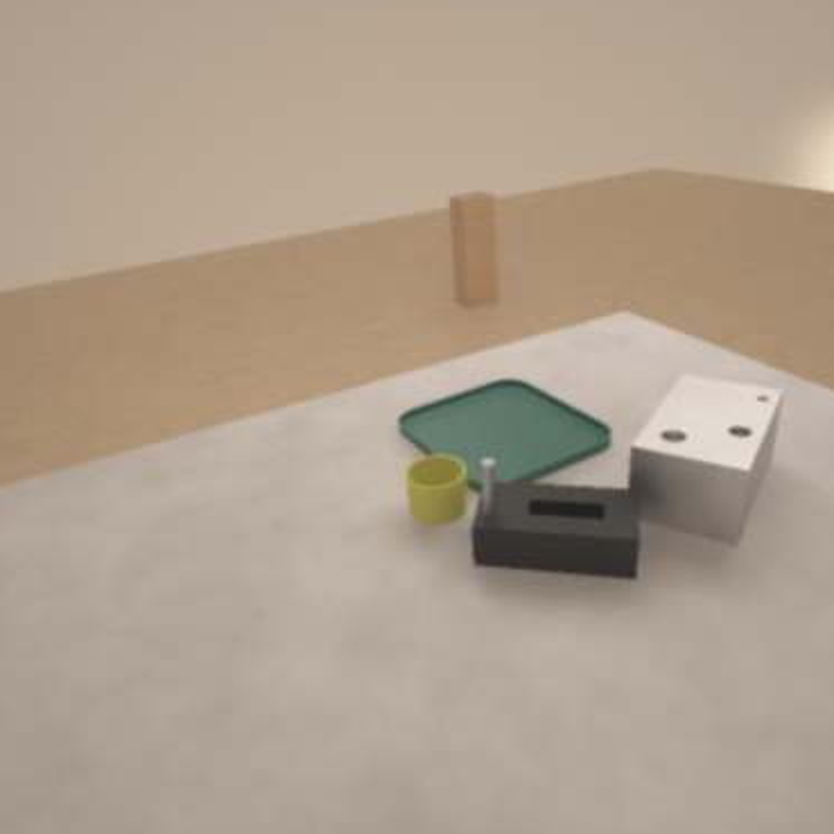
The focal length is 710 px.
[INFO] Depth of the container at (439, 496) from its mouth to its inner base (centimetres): 3.1cm
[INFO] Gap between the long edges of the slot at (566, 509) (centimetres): 1.9cm
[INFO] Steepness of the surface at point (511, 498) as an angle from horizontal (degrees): 0 deg
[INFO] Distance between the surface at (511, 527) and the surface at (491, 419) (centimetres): 21.7cm
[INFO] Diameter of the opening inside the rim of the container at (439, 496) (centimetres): 4.5cm
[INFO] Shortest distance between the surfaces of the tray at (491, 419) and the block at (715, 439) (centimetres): 4.7cm
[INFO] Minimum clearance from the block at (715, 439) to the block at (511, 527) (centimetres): 0.8cm
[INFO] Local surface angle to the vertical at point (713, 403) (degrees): 90 deg
